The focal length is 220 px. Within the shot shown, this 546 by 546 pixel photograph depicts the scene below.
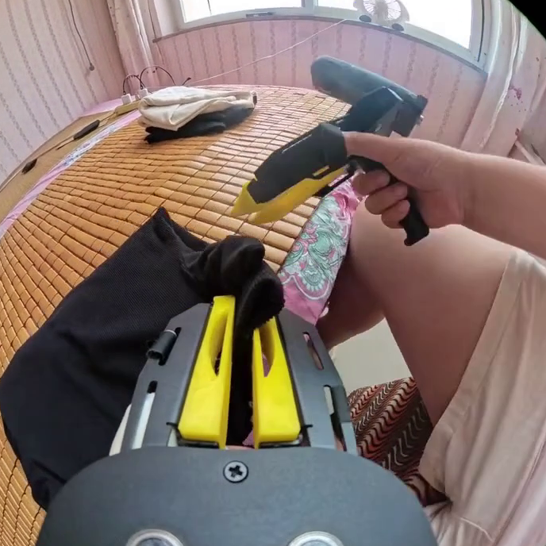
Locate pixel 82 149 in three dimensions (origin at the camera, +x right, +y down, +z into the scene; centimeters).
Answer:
(-80.5, -57.8, 67.2)

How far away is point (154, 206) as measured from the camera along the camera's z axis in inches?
15.85

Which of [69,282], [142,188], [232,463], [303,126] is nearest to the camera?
[232,463]

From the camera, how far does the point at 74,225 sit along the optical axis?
0.393 metres

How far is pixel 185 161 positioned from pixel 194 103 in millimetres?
258

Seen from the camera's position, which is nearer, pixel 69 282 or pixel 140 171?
pixel 69 282

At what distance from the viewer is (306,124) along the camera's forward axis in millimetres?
622

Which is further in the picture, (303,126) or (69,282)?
(303,126)

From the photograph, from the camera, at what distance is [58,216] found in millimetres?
421

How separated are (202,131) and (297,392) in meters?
0.712

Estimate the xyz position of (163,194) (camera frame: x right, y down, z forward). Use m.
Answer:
(-0.229, -0.174, 0.426)

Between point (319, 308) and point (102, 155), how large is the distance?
33.72 inches

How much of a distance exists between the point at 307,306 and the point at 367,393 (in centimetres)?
42.2

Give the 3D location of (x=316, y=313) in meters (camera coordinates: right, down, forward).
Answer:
(0.063, 0.058, 0.319)

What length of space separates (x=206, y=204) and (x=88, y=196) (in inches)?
14.79

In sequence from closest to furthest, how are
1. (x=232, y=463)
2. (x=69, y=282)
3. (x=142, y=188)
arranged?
(x=232, y=463) → (x=69, y=282) → (x=142, y=188)

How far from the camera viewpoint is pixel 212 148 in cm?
53.1

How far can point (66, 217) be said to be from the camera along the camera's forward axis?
414 millimetres

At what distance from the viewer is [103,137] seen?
2.318 ft

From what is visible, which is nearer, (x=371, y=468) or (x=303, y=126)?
(x=371, y=468)

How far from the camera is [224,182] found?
1.444ft

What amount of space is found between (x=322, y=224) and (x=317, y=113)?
577mm

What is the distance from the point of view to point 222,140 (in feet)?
1.827
